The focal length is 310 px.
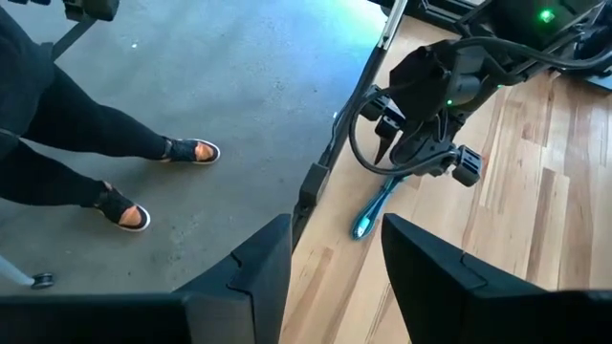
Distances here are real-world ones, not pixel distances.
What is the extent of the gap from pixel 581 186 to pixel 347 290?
42.6 centimetres

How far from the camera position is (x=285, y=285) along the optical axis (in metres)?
0.094

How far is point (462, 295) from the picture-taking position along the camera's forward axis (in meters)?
0.061

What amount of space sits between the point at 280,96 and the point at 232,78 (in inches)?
10.22

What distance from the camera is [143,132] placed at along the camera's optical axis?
1.018 meters

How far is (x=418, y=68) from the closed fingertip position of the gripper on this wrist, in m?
0.236

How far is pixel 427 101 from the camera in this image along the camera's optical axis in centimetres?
30.4

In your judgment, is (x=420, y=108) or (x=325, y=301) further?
(x=325, y=301)

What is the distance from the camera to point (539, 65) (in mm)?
287

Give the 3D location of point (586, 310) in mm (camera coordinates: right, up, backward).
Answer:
(33, -16, -37)

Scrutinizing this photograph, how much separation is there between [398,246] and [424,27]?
2.124 ft

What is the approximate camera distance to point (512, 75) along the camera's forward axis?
29.2 cm

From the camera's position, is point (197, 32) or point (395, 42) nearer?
point (395, 42)

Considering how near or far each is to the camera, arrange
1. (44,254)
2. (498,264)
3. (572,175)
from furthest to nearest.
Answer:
(44,254) → (572,175) → (498,264)

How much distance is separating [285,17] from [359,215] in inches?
61.59

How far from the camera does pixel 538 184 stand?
502mm

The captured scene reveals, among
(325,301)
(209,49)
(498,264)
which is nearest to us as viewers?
(325,301)

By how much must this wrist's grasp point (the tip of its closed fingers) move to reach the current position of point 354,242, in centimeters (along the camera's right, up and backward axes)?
(5.0, -8.0, -33.7)

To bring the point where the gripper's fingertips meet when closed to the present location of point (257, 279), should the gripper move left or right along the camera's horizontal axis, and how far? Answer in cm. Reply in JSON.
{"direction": "left", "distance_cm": 2.1}

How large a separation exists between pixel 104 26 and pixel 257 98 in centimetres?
95.4

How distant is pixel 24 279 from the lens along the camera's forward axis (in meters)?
0.960

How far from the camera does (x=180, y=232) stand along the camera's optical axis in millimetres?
1159

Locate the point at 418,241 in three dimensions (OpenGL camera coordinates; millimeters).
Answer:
(28, -18, -82)

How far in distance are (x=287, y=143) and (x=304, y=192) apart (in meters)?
0.967

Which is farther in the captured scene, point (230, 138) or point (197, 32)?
point (197, 32)

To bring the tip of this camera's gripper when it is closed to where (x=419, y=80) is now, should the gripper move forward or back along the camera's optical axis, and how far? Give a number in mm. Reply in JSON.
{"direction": "forward", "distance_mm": 187}

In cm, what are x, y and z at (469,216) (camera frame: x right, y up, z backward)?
(24.1, -6.6, -47.3)
